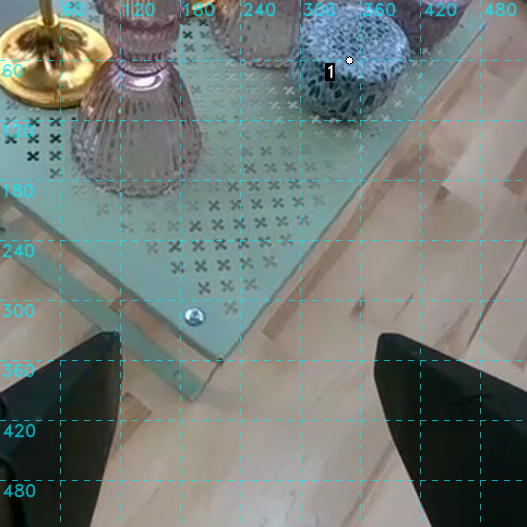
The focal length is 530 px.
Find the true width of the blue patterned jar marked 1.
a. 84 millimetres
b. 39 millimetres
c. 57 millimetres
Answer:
c
